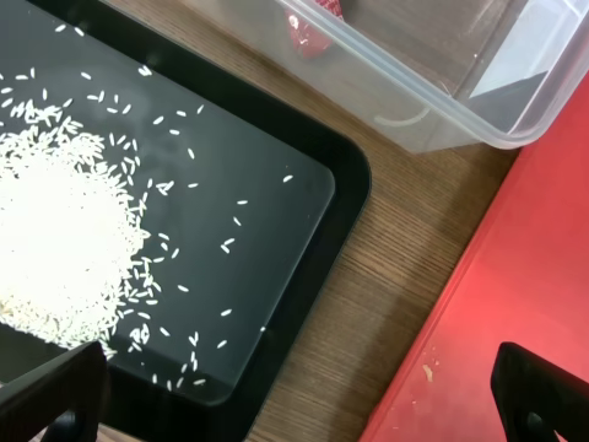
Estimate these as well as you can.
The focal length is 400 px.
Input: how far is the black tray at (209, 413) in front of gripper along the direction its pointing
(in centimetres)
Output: 9.1 centimetres
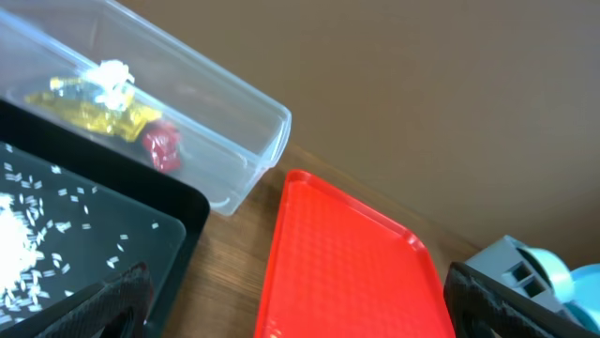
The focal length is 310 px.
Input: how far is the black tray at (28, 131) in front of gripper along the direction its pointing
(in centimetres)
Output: 18.8 centimetres
